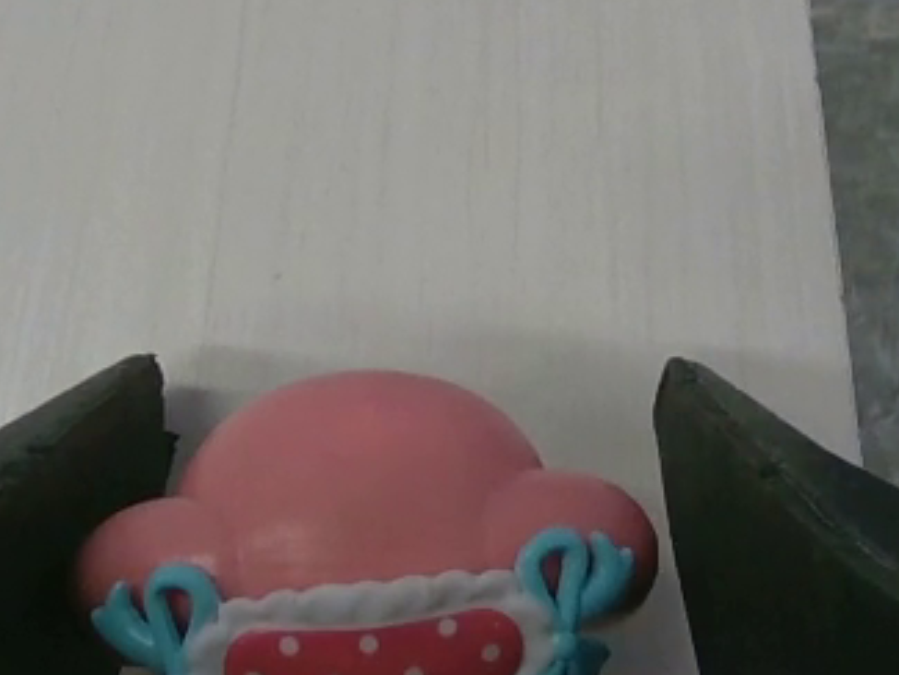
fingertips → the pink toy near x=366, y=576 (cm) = 5.6
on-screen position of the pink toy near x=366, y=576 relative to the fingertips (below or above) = below
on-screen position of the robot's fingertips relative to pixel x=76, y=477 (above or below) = above
